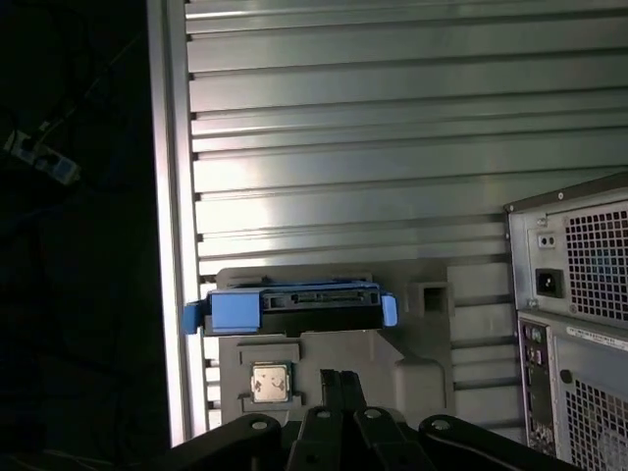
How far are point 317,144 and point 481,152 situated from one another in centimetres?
16.2

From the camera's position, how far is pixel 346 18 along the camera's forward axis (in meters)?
0.384

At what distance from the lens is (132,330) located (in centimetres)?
117.2

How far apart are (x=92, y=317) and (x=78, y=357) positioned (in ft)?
0.424

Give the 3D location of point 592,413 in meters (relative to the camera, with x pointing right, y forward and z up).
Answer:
(0.197, 0.272, -0.123)

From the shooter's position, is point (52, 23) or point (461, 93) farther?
point (52, 23)

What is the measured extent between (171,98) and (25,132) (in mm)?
1109

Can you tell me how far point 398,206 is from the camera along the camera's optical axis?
1.236 feet

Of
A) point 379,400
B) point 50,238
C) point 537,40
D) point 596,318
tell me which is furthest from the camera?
point 50,238

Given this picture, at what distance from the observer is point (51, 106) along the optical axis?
118.9 centimetres

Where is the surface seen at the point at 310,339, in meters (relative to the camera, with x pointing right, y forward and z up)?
(-0.003, 0.361, -0.092)

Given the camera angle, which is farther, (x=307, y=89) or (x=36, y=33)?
(x=36, y=33)

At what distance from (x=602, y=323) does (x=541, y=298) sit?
2.87 inches

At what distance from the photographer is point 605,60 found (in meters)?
0.387

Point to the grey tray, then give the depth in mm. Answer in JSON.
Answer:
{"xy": [422, 344], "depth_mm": 365}

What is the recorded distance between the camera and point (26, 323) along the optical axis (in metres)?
1.159

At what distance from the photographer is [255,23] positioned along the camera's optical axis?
38.2 centimetres

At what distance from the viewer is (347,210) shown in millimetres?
376
